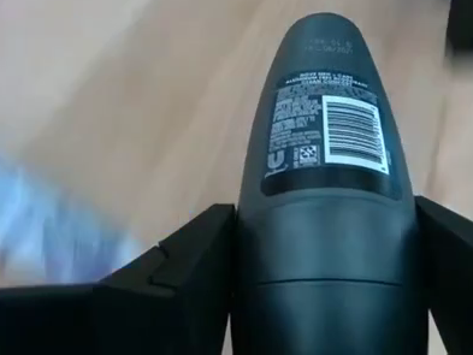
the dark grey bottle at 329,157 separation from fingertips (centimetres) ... 2.7
